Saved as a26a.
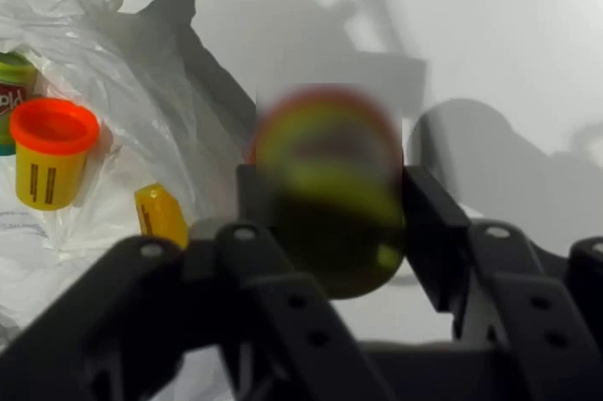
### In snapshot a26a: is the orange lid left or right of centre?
left

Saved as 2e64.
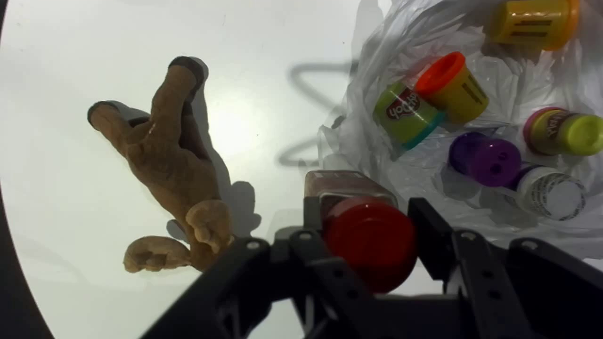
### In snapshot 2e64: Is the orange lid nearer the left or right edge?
right

